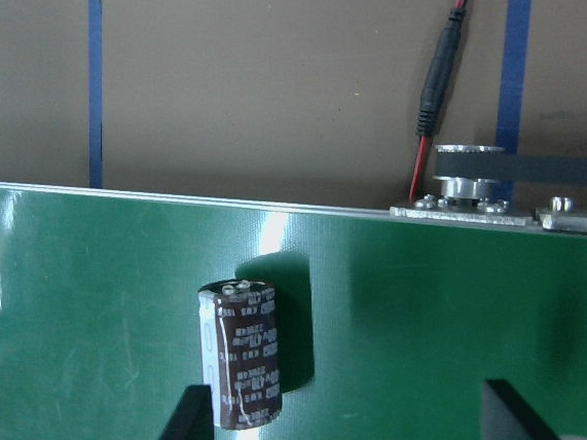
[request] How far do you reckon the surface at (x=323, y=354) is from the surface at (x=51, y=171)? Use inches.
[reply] approx. 9.3 in
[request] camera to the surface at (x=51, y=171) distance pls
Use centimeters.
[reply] approx. 32.5 cm
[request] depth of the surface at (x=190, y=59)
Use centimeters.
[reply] approx. 27.7 cm
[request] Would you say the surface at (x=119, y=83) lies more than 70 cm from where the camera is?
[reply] no
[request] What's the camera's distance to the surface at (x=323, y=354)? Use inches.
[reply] approx. 7.6 in
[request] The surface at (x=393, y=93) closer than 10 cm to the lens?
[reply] no
